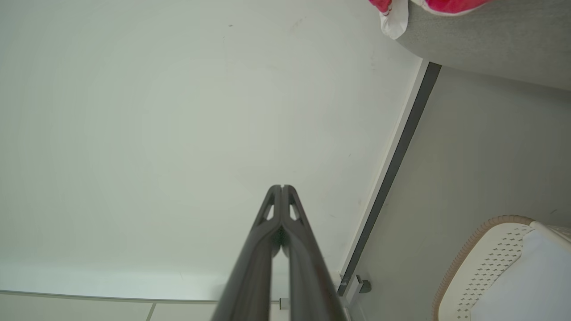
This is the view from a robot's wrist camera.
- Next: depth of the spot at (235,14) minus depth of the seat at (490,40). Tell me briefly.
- 0.331m, approximately.
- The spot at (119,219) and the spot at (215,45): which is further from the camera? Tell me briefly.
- The spot at (119,219), I'd say.
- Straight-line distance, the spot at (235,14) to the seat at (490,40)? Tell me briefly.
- roughly 0.526m
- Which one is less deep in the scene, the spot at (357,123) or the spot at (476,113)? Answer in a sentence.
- The spot at (476,113) sits closer.
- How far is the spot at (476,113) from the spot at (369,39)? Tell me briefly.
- 0.321m
